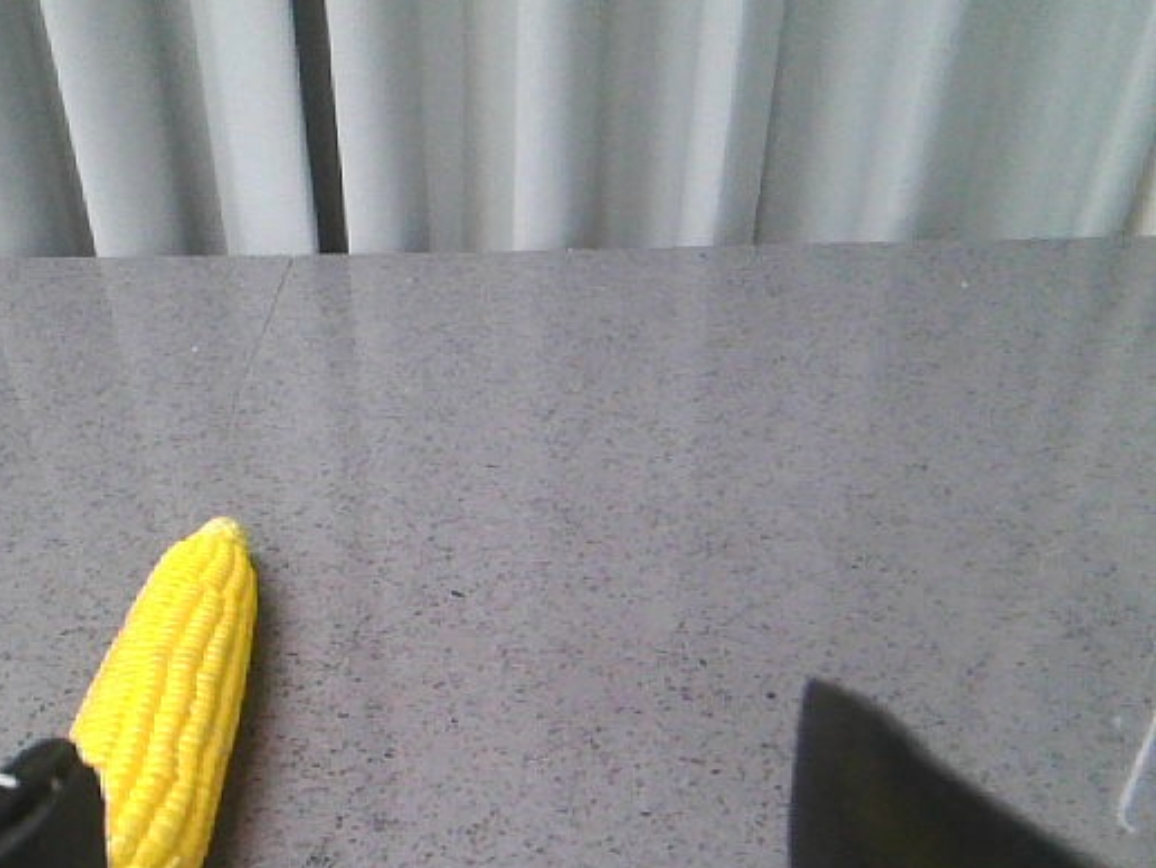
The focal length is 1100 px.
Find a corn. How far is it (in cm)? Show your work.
Position in the image: (155, 725)
Edge pixels: (81, 705), (231, 740)
Apparent size = √((231 - 81)² + (740 - 705)²) = 154 px
True size ≈ 4.7 cm
Depth = focal length × true size / apparent size = 1100 × 4.7 / 154 = 33.6 cm
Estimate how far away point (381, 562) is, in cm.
46.6
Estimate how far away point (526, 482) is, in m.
0.51
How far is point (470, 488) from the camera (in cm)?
50.9
